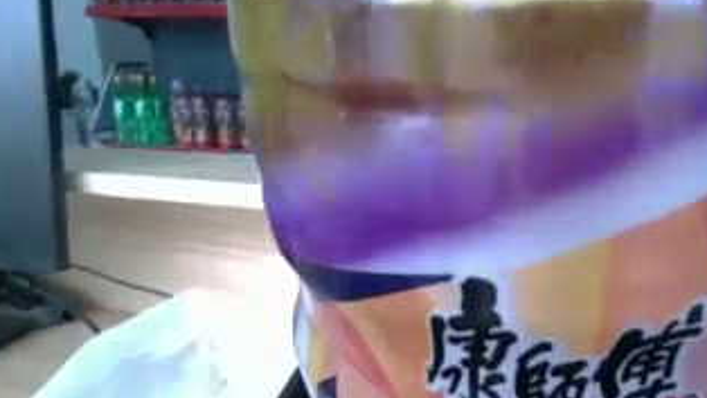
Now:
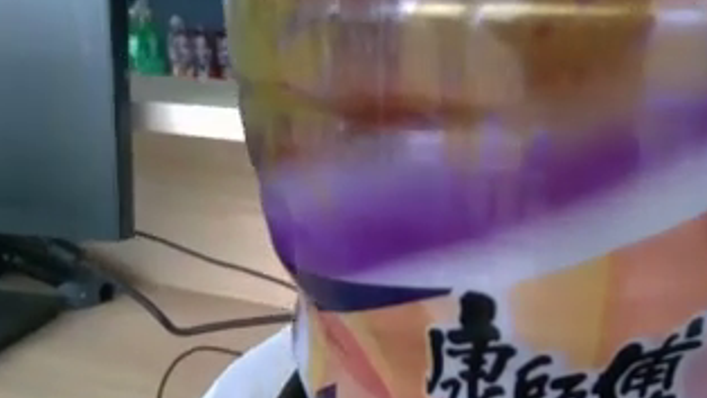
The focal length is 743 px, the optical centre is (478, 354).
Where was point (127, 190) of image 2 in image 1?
[58, 234]
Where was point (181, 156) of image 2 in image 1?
[120, 208]
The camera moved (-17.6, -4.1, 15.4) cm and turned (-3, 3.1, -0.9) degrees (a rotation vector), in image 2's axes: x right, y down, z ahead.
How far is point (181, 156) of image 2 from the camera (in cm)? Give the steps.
Match in image 1: (120, 208)
Lens distortion: small
With the camera's turn undone = (120, 208) rotated by (3, -3.1, 0.9) degrees = (67, 156)
Disparity in x = 67 - 181 = -114 px
Pixels from centre = 67 - 478 = -411 px
Depth = (focal length * move right - pixels from centre * move ahead) / disparity = (743 * (-17.6) - (-411) * 15.4) / (-114) = (-13076.8 - (-6329.4)) / (-114) = -6747.4 / (-114) = 59.2 cm
